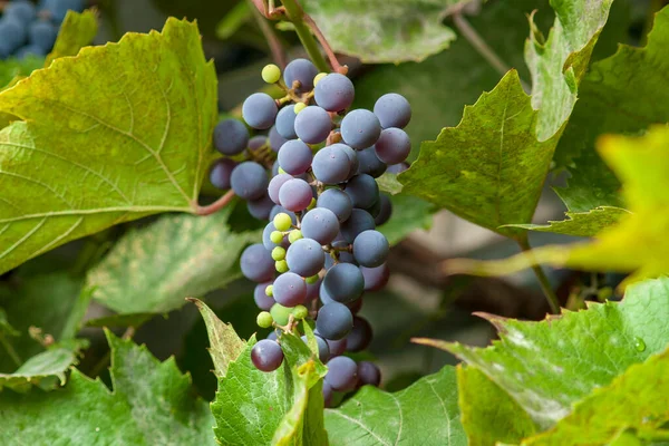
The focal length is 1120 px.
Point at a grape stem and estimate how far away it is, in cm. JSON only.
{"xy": [542, 279], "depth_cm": 43.1}
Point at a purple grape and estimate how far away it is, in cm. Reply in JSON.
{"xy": [360, 128], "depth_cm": 36.9}
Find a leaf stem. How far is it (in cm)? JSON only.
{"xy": [483, 47], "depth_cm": 58.4}
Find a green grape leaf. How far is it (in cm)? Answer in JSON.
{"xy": [170, 263], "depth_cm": 56.5}
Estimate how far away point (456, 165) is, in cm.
38.8
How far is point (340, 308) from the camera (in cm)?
37.2
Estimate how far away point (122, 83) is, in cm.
41.8
